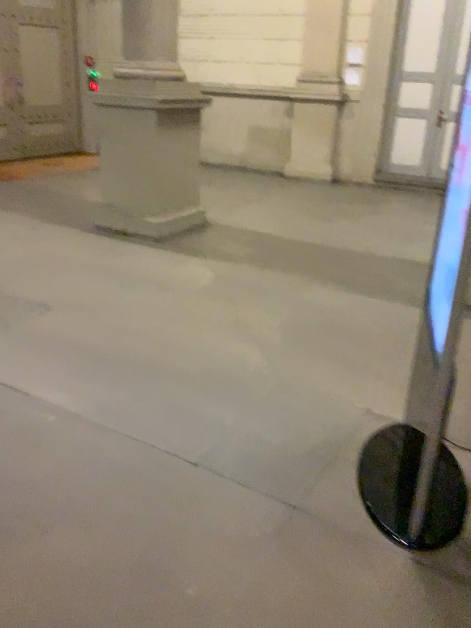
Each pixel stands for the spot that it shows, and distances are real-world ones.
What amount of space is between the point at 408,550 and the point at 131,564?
38.5 inches

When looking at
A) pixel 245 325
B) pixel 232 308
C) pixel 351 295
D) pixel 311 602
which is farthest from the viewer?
pixel 351 295

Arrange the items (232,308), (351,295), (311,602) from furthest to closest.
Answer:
(351,295) → (232,308) → (311,602)

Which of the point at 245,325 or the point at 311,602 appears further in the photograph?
the point at 245,325

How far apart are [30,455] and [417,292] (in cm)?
325

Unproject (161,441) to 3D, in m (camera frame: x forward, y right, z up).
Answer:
(2.64, -0.33, -0.58)

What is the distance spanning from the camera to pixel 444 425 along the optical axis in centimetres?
218

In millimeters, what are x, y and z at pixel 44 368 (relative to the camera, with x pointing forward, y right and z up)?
(3231, -1057, -303)

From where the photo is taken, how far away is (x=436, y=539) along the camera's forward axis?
2.14m

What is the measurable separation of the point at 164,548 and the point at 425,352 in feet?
7.01

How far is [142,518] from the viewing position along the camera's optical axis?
2189 mm

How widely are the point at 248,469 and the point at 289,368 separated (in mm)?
971

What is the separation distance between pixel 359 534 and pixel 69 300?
9.01 ft

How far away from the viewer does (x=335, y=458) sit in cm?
259

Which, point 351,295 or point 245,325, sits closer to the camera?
point 245,325

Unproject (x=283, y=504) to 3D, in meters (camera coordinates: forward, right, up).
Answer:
(2.30, 0.19, -0.75)

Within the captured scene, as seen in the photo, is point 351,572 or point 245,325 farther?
point 245,325

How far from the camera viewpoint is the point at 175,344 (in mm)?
3596

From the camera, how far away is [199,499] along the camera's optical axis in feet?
7.56

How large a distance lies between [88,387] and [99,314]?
39.3 inches

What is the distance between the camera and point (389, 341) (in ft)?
12.3

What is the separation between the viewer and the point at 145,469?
246 cm

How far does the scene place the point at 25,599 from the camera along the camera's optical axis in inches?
72.6
